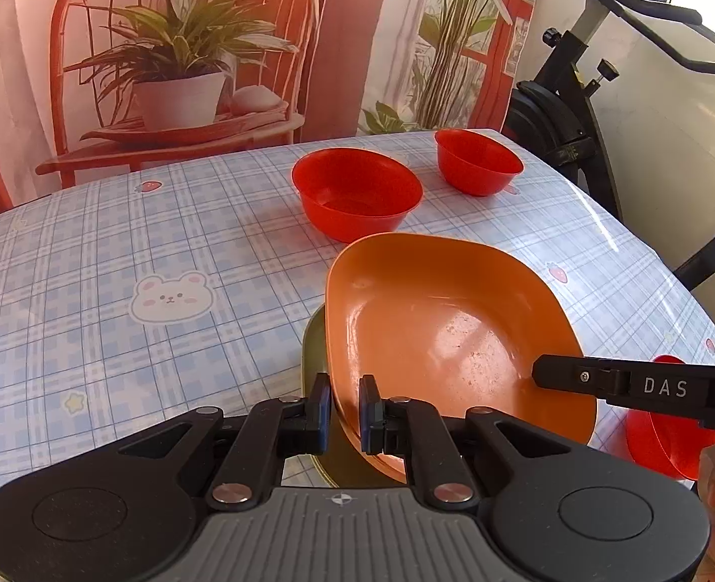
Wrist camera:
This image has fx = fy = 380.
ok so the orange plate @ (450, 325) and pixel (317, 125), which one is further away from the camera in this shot Pixel (317, 125)
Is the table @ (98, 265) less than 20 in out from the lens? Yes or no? Yes
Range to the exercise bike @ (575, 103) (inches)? Around 26.8 in
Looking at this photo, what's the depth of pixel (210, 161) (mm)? Around 381 mm
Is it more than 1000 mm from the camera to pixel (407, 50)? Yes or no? No
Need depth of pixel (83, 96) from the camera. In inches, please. Around 13.8 in
